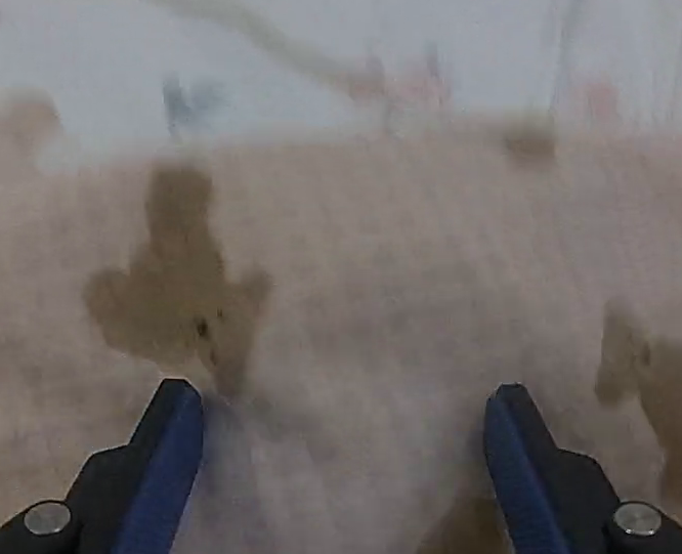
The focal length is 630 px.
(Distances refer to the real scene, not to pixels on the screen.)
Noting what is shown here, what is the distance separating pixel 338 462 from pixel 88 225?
0.247 ft

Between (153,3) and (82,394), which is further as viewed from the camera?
(153,3)

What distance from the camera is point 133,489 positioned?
0.09m

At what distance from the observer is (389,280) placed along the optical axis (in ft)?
0.46

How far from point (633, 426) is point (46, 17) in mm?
197

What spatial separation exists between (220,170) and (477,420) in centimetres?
8.2

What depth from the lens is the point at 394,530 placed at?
129mm

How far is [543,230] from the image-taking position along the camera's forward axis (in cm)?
15.3

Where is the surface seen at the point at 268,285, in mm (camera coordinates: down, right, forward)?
(2, -16, 137)

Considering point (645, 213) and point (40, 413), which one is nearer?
point (40, 413)

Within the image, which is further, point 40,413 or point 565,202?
point 565,202

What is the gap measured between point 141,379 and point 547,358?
0.09 meters

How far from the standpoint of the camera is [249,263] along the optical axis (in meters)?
0.14

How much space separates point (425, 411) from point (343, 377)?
20mm

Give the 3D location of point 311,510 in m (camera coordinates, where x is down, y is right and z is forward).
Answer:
(0.049, -0.006, 0.126)

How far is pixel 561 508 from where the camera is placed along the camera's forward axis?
0.292ft

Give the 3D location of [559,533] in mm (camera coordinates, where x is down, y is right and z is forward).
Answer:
(38, 32, 84)

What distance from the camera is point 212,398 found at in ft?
0.42

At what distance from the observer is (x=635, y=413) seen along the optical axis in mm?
146

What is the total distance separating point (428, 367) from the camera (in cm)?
13.8

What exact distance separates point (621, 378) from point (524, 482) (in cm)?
6.1
